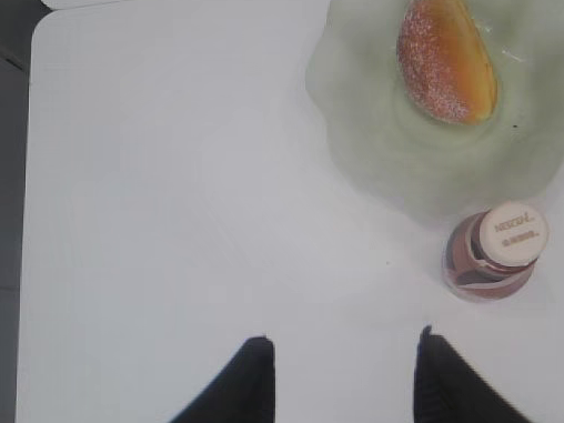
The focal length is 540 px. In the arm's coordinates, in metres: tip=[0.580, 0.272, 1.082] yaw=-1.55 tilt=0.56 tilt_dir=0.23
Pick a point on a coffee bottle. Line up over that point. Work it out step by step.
Coffee bottle: at (495, 252)
Going straight down, the gripper lands at: (389, 344)
Gap right in the image ≈ 0.058 m
Gap up in the image ≈ 0.049 m
Image right, in the arm's axes = (cos(yaw), sin(yaw)) = (cos(-1.55), sin(-1.55)) = (0.021, -1.000)
Image up, in the arm's axes = (-sin(yaw), cos(yaw)) = (1.000, 0.021)
Move = gap right * image right + gap up * image up = 0.058 * (0.021, -1.000) + 0.049 * (1.000, 0.021) = (0.050, -0.057) m
Target = tip + move = (0.580, 0.272) + (0.050, -0.057) = (0.630, 0.215) m
Length of the move = sqrt(0.050^2 + (-0.057)^2) = 0.076 m
Already lined up (within 0.02 m)? 0.076 >= 0.02, so no
